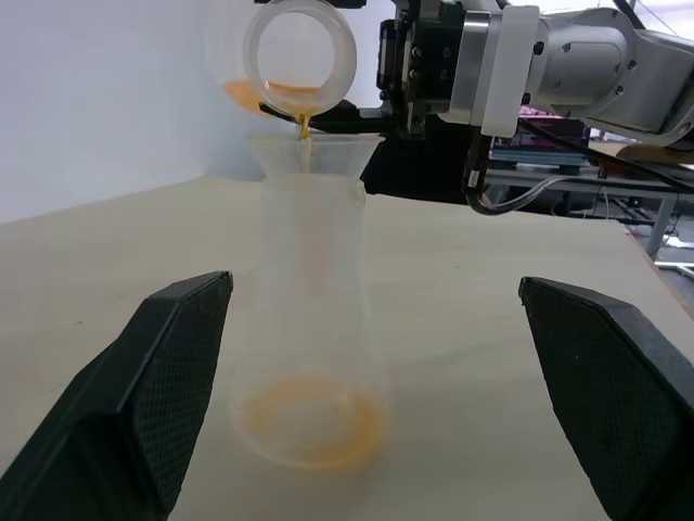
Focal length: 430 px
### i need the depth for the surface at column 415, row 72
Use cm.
21.3 cm.

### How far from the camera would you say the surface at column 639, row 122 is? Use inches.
9.5 in.

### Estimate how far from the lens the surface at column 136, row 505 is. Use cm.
6.2 cm.

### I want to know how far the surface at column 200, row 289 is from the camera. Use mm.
82 mm.

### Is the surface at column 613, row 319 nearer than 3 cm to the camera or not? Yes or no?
No.

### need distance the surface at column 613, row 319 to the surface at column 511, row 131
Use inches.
6.1 in.

